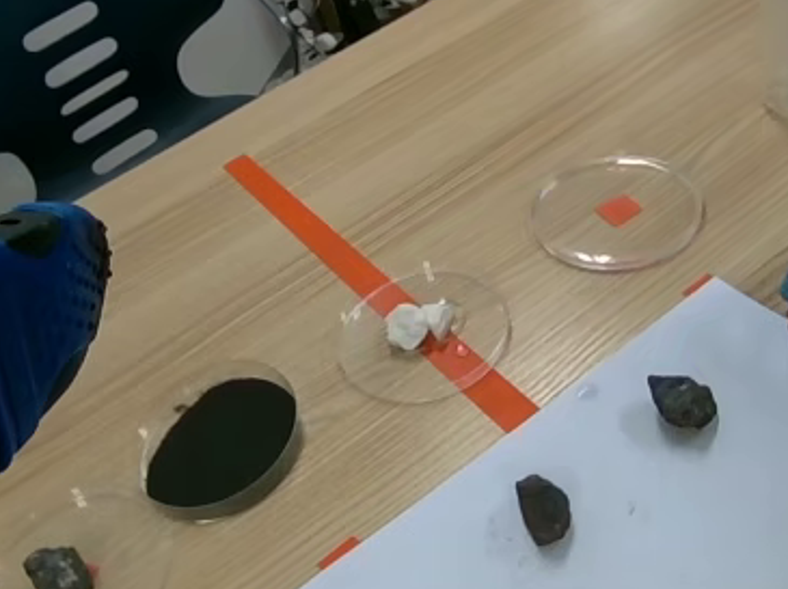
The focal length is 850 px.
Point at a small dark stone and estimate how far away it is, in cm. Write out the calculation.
Location: (545, 505)
Edge pixels: (529, 478), (559, 538)
Size in pixels = √((559 − 529)² + (538 − 478)²) = 67 px
Real size ≈ 2.6 cm
Distance from the camera = focal length × real size ÷ size in pixels = 850 × 2.6 ÷ 67 = 33.0 cm
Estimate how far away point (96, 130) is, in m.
1.256
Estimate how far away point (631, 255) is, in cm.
45.3
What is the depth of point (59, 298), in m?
0.105
